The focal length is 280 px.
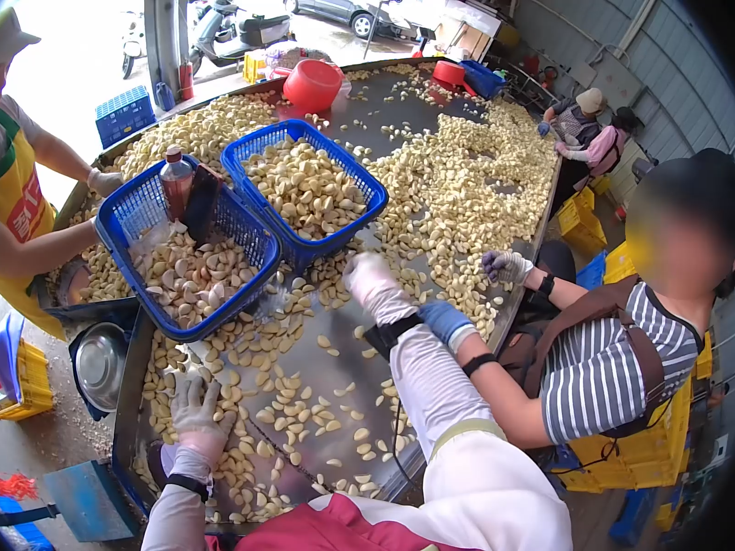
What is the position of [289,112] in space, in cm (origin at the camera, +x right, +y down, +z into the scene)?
(-29.4, -64.1, 93.6)

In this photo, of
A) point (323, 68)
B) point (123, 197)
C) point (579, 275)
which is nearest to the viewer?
point (123, 197)

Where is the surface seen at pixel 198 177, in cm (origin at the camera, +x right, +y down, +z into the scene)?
(-30.7, -18.1, 42.5)

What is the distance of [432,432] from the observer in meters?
0.345

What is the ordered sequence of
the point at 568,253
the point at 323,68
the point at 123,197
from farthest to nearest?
1. the point at 323,68
2. the point at 568,253
3. the point at 123,197

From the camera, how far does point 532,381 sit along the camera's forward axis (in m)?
0.443

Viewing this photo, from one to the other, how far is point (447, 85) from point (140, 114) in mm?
2384

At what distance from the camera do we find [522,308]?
66.3 centimetres

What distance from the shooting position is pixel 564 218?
235.2 cm

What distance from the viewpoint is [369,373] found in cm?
65.1

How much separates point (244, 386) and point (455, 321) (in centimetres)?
41.9

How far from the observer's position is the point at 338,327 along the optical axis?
2.158ft

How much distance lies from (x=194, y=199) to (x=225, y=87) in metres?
2.759

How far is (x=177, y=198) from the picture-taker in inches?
17.04

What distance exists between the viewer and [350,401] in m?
0.656

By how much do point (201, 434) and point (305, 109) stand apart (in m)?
1.066

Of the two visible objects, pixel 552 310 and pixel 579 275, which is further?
pixel 579 275

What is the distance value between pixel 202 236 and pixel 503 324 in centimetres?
72.5

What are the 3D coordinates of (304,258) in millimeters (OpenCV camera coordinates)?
(-129, -35, 567)

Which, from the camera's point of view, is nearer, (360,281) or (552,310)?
(360,281)

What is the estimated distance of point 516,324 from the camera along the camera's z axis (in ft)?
2.196

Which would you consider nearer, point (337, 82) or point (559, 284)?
point (559, 284)

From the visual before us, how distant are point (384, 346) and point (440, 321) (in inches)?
5.91
